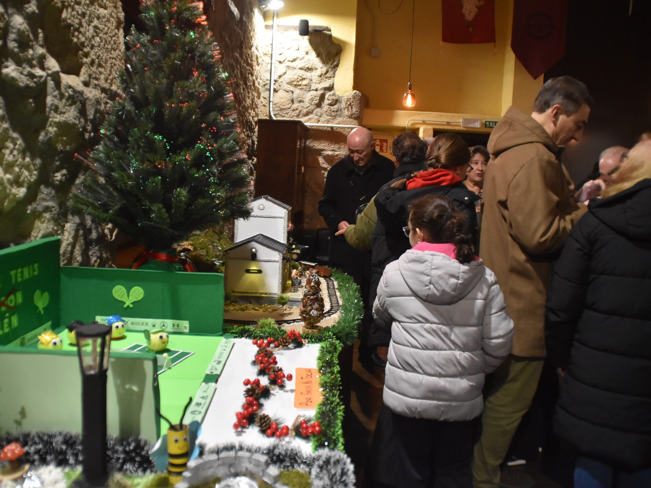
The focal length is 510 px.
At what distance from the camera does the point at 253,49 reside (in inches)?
202

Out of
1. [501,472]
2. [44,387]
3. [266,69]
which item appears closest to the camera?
[44,387]

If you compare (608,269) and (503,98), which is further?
(503,98)

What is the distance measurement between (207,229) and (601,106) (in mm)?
6529

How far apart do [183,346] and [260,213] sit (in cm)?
97

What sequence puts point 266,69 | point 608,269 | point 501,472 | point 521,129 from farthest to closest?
point 266,69, point 501,472, point 521,129, point 608,269

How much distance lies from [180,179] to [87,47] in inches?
25.9

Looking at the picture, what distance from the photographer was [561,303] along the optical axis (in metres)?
1.60

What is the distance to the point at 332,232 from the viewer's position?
359cm

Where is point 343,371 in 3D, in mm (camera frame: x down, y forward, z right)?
(498, 1969, 70)

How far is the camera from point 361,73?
670 cm

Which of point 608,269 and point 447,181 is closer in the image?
point 608,269

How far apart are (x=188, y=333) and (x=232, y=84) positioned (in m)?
2.88

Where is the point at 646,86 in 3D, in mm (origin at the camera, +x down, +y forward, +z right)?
(-2040, 6513, 4172)

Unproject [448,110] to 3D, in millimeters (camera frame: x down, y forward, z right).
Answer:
(-1804, 6814, 1665)

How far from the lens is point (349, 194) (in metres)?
3.56

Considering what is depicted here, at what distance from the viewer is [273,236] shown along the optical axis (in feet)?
8.03

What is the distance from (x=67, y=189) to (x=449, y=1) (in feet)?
19.3

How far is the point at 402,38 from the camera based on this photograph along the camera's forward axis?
6.72 m

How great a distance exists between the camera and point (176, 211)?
1.61 metres

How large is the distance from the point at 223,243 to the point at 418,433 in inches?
48.5

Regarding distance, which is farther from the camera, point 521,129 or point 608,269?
point 521,129

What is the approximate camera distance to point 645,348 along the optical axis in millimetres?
1495
